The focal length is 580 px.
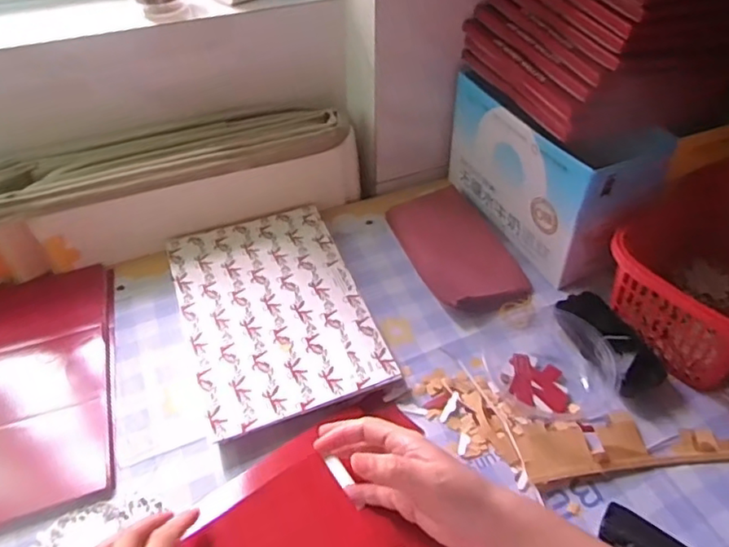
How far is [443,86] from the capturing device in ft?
2.18

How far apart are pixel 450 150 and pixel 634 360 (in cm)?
33.7

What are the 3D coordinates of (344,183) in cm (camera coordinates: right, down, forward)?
(-2.6, -11.4, 71.2)

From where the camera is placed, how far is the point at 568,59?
0.52 metres

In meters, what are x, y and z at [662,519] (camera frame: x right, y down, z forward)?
(0.231, 0.188, 0.469)

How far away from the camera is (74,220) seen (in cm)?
61.1

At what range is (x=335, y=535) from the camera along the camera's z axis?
457mm

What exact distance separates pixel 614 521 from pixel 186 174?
1.671 feet

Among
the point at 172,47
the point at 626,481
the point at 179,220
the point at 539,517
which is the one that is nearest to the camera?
the point at 539,517

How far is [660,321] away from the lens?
54.8 centimetres

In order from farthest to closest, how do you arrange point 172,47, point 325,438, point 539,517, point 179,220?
point 172,47, point 179,220, point 325,438, point 539,517

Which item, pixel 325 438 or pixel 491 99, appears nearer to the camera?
pixel 325 438

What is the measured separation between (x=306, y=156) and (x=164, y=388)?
29.6 centimetres

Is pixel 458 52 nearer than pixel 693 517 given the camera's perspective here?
No

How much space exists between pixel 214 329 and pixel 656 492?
0.41 metres

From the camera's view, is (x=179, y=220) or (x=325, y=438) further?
(x=179, y=220)

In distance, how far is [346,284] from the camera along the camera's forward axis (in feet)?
2.00

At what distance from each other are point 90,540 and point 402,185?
528mm

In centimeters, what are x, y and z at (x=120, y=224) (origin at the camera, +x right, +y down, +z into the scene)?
(-27.3, -5.7, 63.9)

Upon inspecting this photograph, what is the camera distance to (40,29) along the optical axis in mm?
598

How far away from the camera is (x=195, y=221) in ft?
2.20

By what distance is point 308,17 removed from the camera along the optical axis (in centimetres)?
101.6
